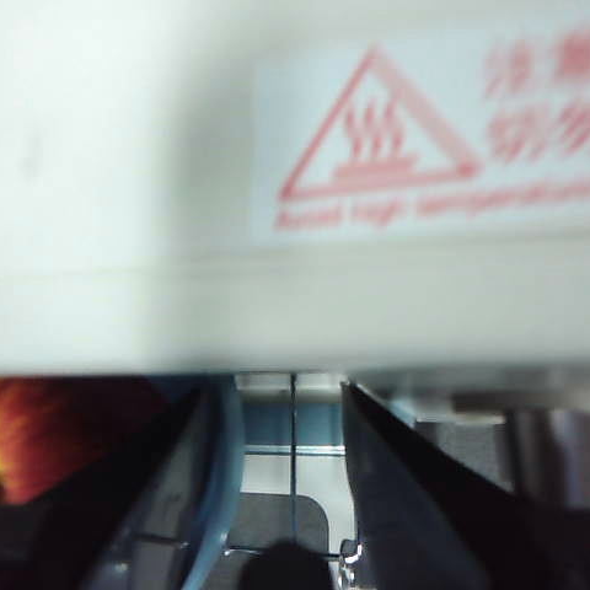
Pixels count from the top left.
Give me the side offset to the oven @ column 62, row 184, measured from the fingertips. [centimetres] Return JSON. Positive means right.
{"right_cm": -3.1}
